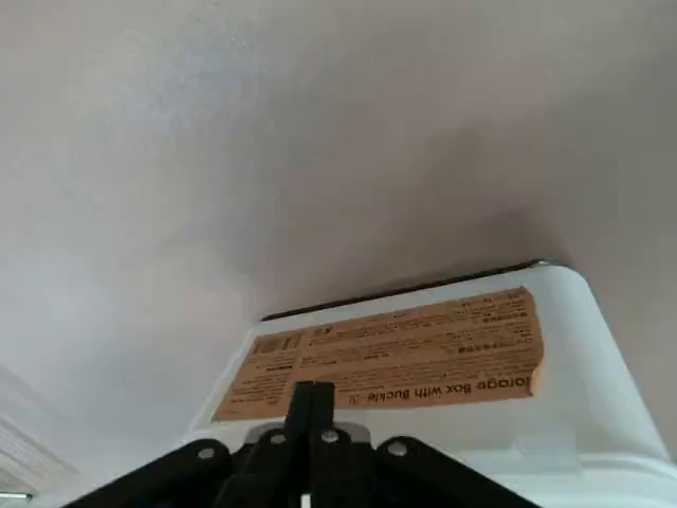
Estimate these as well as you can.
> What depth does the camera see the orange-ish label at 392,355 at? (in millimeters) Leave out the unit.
182
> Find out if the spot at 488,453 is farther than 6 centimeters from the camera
Yes.
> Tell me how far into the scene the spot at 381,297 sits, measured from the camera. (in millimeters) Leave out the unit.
233
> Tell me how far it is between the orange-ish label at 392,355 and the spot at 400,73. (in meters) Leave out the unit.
0.118
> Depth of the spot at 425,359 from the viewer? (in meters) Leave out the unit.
0.172
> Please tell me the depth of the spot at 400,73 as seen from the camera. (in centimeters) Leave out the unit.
16.3
